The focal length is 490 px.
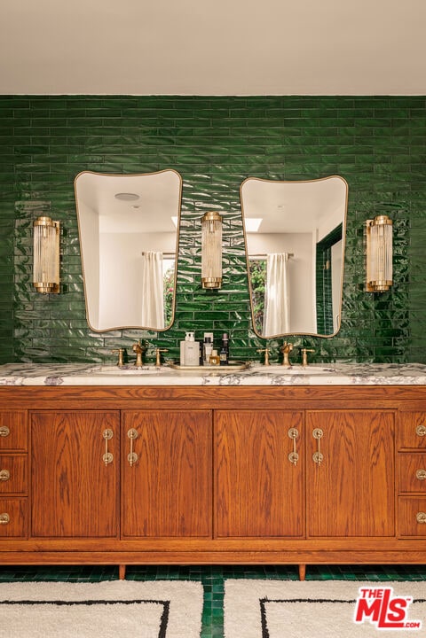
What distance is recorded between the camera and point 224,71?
2744 mm

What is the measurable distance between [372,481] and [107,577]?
4.46ft

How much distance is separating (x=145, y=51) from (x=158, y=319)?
146 centimetres

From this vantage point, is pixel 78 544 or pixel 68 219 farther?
pixel 68 219

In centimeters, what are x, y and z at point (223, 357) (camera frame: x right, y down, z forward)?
(6, 22, 281)

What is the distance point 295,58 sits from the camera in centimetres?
262

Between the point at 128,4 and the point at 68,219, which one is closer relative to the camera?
the point at 128,4

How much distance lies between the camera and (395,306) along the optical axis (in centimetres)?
300

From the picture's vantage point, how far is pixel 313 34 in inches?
94.7

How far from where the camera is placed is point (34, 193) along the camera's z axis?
9.82 feet

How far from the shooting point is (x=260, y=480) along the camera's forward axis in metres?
2.35

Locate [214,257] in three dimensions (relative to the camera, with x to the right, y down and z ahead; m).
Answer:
(0.01, -0.37, 2.91)

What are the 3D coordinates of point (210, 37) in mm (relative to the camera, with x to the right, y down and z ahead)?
(-11, -1397, 2438)

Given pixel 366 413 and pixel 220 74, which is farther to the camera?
pixel 220 74

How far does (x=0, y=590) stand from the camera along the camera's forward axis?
227 cm

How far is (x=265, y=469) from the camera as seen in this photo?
235 cm

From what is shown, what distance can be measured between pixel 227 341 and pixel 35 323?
1.18m

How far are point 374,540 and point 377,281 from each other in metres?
1.41

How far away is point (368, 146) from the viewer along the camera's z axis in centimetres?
301

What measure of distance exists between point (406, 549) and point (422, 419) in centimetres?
63

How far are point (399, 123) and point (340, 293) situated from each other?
3.65ft
